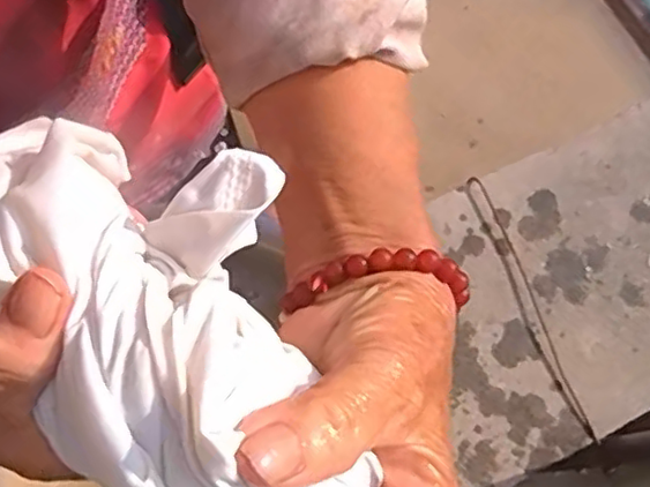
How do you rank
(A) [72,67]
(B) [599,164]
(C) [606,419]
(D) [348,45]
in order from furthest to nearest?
(B) [599,164] → (C) [606,419] → (A) [72,67] → (D) [348,45]

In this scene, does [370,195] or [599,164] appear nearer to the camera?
[370,195]

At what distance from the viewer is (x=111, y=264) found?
197mm

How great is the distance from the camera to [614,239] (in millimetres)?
642

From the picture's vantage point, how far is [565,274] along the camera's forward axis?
62.8 cm

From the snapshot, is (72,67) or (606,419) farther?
(606,419)

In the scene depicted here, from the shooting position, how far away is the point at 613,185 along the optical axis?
0.660 m

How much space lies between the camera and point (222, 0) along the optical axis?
0.877 ft

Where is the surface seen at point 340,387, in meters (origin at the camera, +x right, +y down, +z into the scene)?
(0.004, 0.036, 0.176)

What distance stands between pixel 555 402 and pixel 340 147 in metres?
0.425

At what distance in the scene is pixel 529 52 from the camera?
1251 millimetres

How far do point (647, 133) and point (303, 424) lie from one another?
62.0 cm

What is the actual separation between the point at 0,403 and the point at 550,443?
19.35 inches

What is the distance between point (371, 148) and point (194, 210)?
7.6 centimetres

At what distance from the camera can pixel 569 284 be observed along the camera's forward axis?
62.6 cm

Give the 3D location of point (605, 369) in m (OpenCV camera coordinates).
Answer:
(0.241, 0.109, 0.607)

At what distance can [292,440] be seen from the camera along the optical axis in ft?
0.530

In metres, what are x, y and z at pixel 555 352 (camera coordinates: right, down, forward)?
(0.198, 0.094, 0.605)

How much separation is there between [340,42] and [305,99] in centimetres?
2.4

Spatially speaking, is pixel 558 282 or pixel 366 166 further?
pixel 558 282

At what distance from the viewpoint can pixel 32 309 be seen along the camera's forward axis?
0.599ft

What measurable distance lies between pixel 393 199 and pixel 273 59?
69 mm

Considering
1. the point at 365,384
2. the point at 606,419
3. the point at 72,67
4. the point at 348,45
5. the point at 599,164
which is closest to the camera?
the point at 365,384
